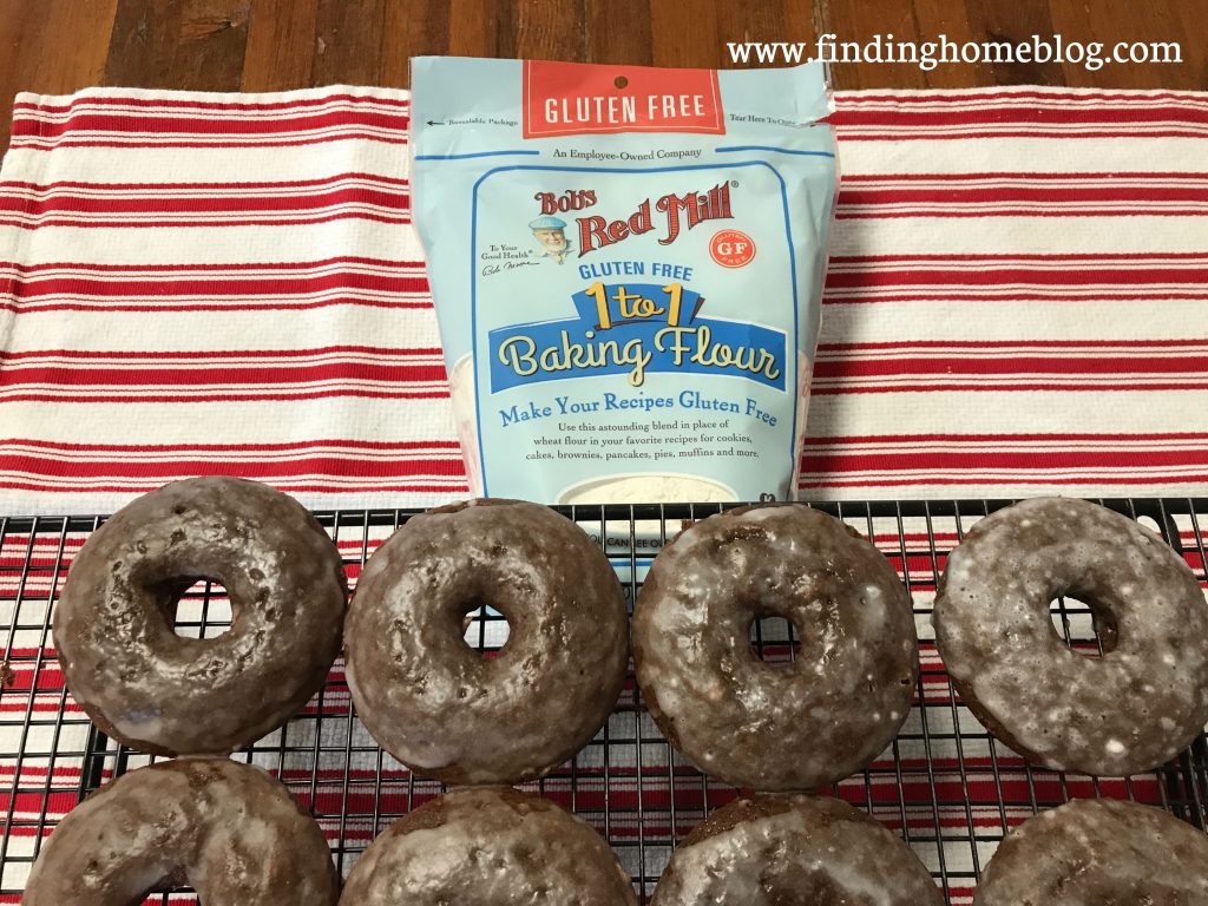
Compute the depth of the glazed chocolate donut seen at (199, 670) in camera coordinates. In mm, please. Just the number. 365
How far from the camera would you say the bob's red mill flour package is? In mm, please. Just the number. 469
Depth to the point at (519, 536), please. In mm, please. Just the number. 373
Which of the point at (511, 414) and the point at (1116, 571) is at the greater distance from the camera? point at (511, 414)
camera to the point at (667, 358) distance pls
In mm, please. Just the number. 458
